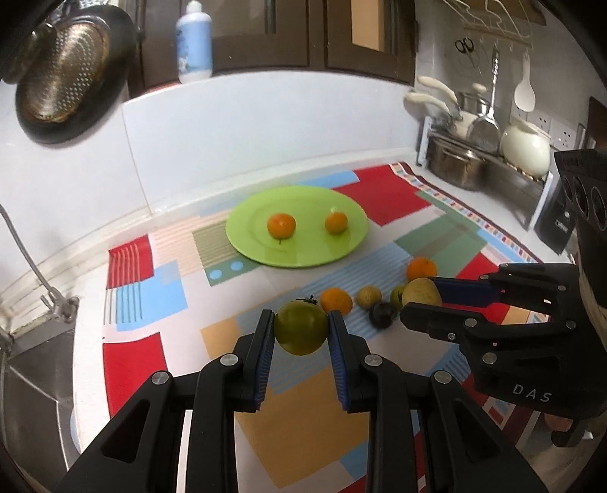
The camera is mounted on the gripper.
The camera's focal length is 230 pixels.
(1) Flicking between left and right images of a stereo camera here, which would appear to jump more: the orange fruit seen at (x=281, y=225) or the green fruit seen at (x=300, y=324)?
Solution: The green fruit
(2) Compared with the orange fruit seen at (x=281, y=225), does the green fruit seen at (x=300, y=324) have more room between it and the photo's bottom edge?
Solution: No
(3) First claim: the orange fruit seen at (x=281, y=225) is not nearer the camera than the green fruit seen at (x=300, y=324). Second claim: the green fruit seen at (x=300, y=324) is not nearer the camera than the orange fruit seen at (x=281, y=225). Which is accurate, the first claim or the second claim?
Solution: The first claim
